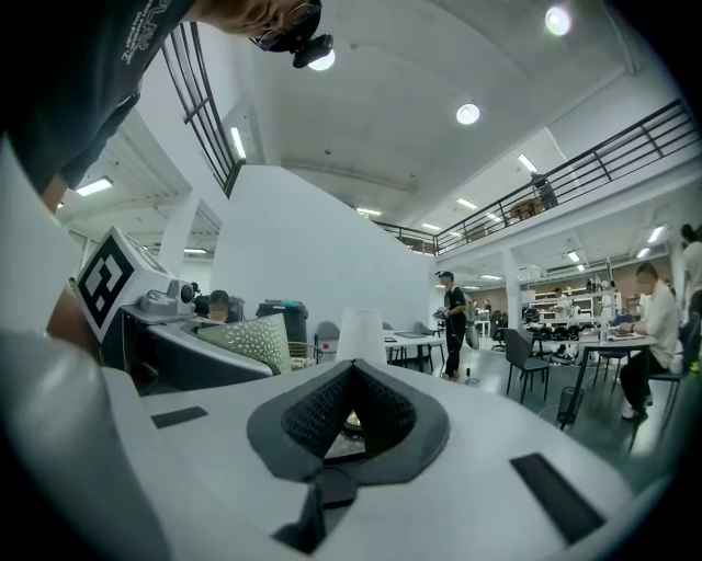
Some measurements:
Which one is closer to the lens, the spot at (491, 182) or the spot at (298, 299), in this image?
the spot at (298, 299)
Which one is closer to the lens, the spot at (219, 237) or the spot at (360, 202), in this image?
the spot at (219, 237)
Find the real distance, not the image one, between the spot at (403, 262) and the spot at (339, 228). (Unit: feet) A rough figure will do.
roughly 4 feet
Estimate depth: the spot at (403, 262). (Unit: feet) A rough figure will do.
roughly 10 feet
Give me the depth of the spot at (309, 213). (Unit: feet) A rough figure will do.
roughly 9 feet
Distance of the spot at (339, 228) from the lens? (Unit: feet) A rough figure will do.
roughly 9 feet
